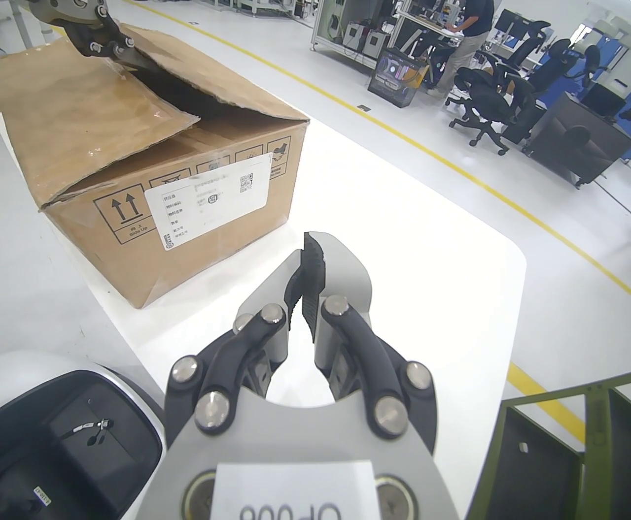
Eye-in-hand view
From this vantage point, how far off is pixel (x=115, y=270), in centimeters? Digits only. 20.4
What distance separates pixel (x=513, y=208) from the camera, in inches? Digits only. 71.1
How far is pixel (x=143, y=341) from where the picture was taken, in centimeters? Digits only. 25.2
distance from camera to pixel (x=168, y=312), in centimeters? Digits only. 27.2
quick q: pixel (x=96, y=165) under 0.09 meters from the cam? Nope.
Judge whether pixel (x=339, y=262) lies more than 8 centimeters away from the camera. Yep.
